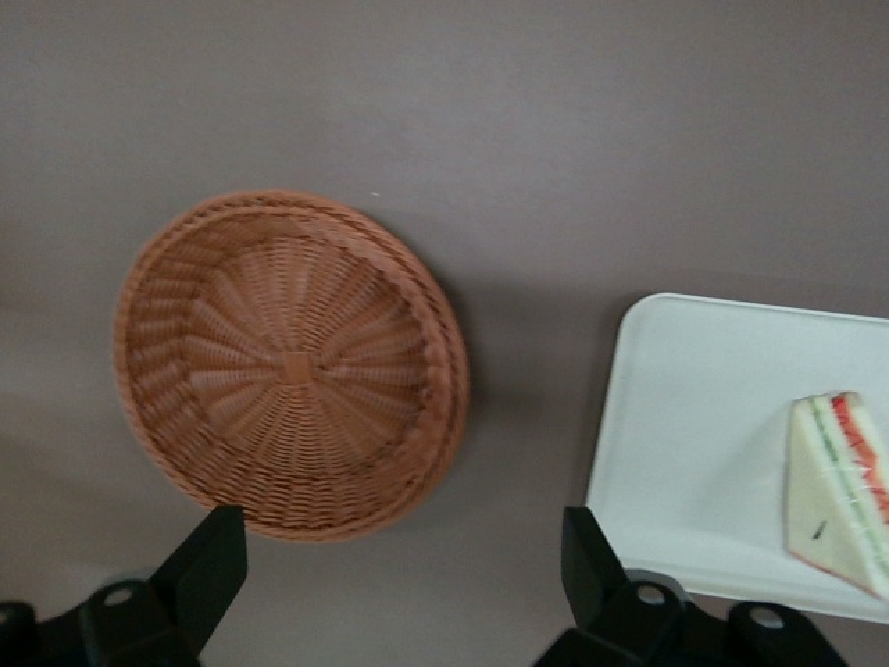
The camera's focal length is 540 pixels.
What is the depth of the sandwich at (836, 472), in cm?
40.9
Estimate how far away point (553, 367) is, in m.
0.45
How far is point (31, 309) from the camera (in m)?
0.49
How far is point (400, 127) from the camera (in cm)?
41.9
